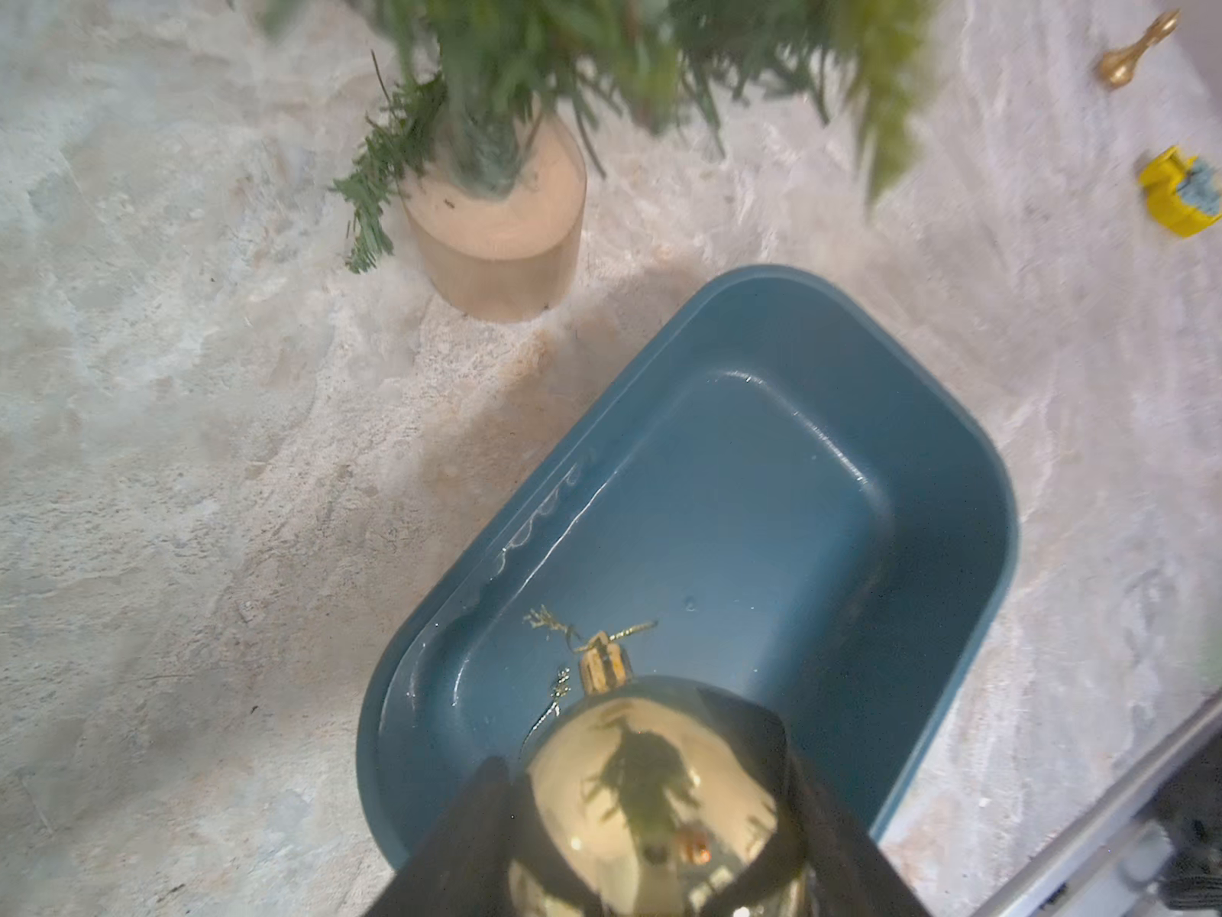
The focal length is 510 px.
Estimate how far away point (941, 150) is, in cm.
31.8
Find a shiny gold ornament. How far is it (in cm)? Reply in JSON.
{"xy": [1120, 62], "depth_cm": 35.8}
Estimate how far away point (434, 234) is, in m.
0.20
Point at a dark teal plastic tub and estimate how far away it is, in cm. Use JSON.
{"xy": [773, 498], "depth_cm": 25.3}
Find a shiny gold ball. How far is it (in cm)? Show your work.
Position in the image: (656, 813)
Edge pixels: (566, 861), (727, 741)
Size in pixels = √((727 − 566)² + (861 − 741)²) = 201 px
Actual size ≈ 2.9 cm
Distance from the camera = focal length × actual size / size in pixels = 510 × 2.9 / 201 = 7.4 cm
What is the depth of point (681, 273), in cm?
26.6
